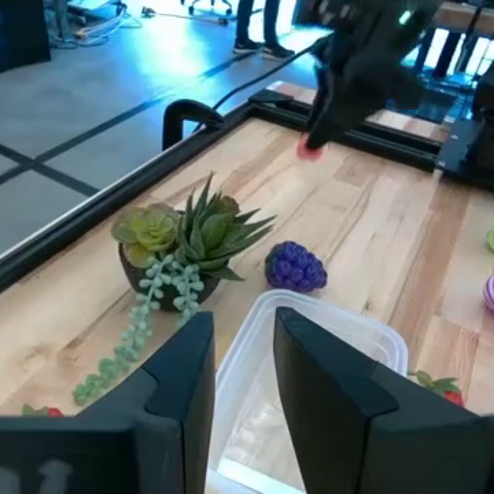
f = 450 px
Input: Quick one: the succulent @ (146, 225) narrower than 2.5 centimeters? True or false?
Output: False.
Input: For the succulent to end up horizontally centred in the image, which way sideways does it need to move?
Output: Right.
